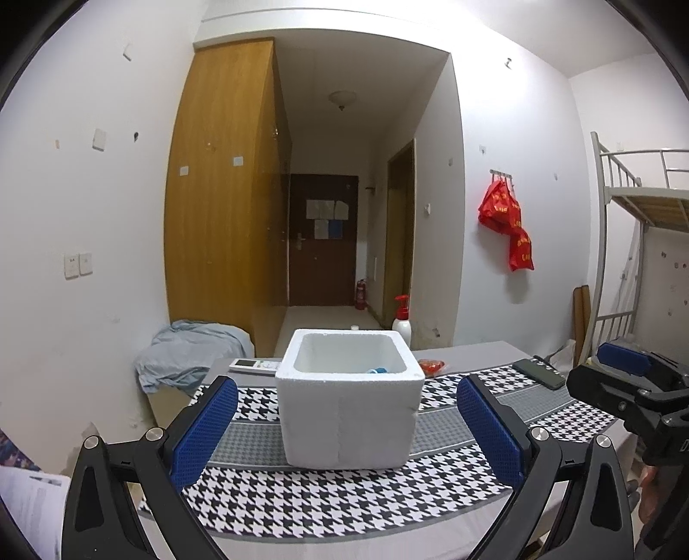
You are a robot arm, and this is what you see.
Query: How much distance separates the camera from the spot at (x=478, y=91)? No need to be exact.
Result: 50 in, roughly.
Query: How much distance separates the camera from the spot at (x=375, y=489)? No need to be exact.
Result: 12 in, roughly.
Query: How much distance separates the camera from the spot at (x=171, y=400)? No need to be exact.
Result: 40 in, roughly.
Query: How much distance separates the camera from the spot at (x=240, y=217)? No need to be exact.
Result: 55 in, roughly.
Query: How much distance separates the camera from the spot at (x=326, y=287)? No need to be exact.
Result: 163 in, roughly.
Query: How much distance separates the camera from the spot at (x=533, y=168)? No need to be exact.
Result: 57 in, roughly.
